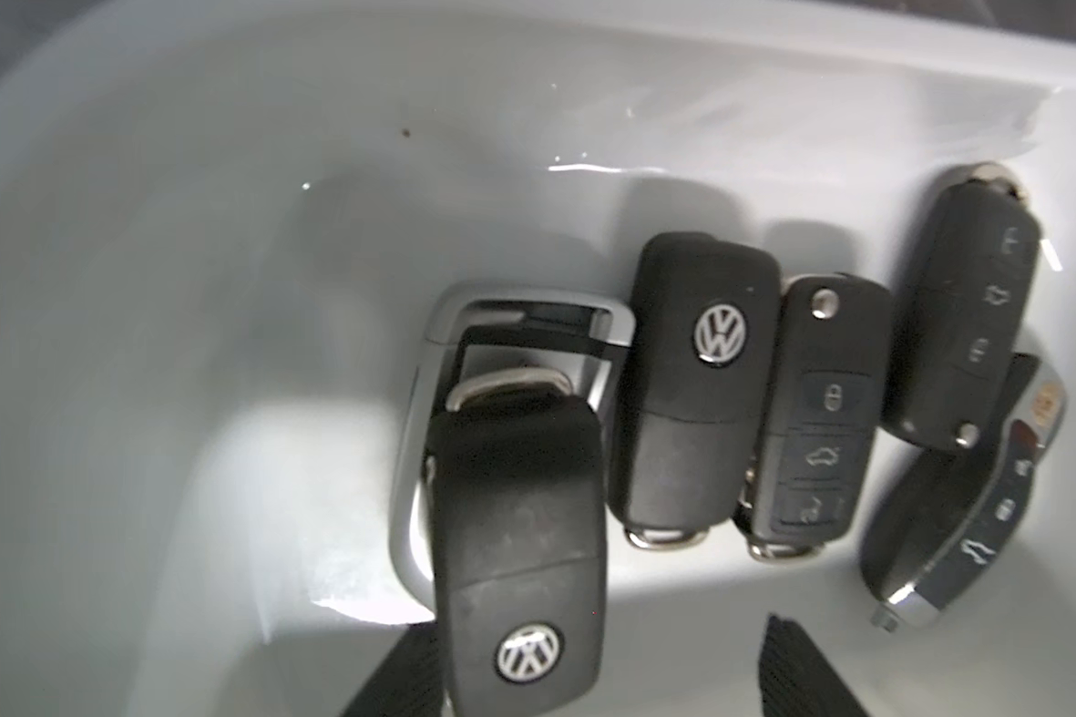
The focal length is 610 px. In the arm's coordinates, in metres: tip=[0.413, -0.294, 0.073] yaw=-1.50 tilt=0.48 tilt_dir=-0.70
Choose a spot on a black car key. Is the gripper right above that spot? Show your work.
Black car key: pixel (521, 559)
Where the gripper would land: (578, 579)
Offset right in the picture ≈ -0.011 m
Offset up in the picture ≈ 0.006 m
Picture right, in the arm's axes = (cos(yaw), sin(yaw)) = (cos(-1.50), sin(-1.50)) = (0.071, -0.997)
Picture up, in the arm's axes = (-sin(yaw), cos(yaw)) = (0.997, 0.071)
Move = offset right · picture right + offset up · picture up = -0.011 · (0.071, -0.997) + 0.006 · (0.997, 0.071) = (0.005, 0.011) m
New position = tip + move = (0.413, -0.294) + (0.005, 0.011) = (0.418, -0.283) m
Distance to move = √(0.005² + 0.011²) = 0.012 m
Lined up (within 0.02 m)? 0.012 < 0.02, so yes
